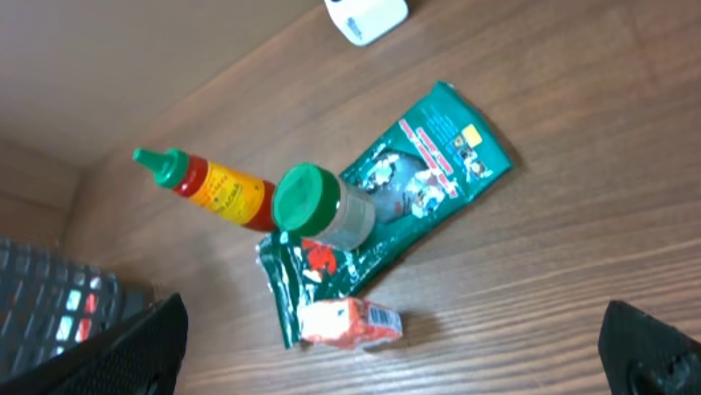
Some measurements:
Input: Tearing strips off a print of this image starting at its top, which of the small red-silver packet seen at column 349, row 324 or the green pouch is torn away first?
Output: the green pouch
Input: If a gradient fades the image to black at its top edge, which of the green pouch or the small red-silver packet seen at column 349, row 324 would be dimmed more?
Output: the green pouch
